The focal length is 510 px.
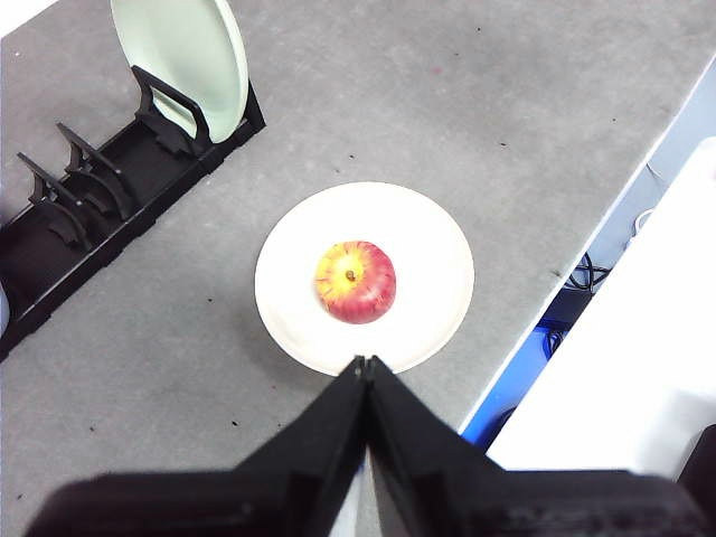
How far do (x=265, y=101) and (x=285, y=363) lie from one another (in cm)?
32.4

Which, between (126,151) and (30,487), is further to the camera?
(126,151)

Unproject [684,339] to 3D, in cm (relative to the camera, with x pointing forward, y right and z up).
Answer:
(43.7, 27.2, -6.0)

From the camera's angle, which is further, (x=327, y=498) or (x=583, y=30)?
(x=583, y=30)

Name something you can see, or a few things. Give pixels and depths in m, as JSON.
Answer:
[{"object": "green plate", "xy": [185, 57], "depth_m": 0.538}, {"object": "apple", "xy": [355, 281], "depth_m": 0.438}, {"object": "rack", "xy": [113, 190], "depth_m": 0.530}]

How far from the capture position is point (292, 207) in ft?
1.754

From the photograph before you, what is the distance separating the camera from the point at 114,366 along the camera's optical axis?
470 mm

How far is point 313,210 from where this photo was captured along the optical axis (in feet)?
1.649

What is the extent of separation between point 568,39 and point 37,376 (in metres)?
0.679

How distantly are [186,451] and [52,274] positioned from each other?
23.8 centimetres

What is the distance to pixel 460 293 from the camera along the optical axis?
0.456m

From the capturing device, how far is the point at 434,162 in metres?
0.546

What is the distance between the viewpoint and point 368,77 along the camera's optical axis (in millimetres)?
611

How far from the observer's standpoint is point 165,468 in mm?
426

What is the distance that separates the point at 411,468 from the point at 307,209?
17.24 inches

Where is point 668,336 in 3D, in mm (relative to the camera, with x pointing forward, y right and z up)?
(439, 260, -58)

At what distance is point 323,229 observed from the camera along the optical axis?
50.2cm

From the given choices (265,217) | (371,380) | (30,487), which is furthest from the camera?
(265,217)
